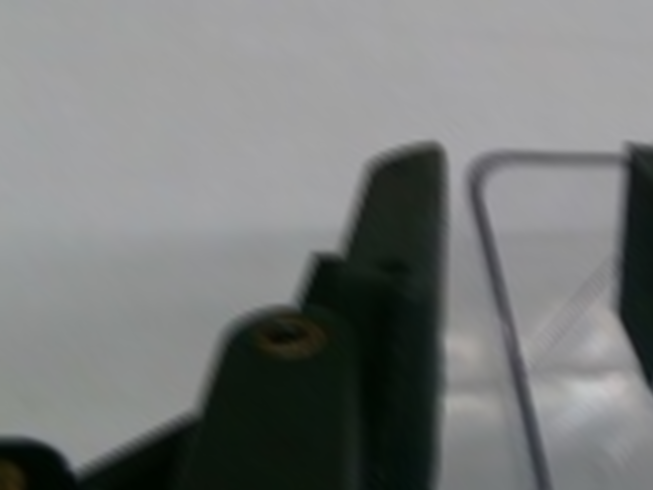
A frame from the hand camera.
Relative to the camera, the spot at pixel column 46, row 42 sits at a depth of 255 mm.
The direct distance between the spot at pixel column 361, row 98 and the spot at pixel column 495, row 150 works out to 47 mm.
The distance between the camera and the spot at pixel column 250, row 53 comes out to 264 mm.
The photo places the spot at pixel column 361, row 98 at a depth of 262 mm.
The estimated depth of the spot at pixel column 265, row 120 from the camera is 252 mm.
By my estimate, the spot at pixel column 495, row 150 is 258 mm from the camera.
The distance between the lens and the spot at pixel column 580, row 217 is 250 mm.
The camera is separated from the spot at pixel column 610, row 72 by 285 mm.
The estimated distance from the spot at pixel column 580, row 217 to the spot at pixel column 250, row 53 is 118 mm.
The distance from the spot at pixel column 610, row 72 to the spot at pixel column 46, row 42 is 189 mm.
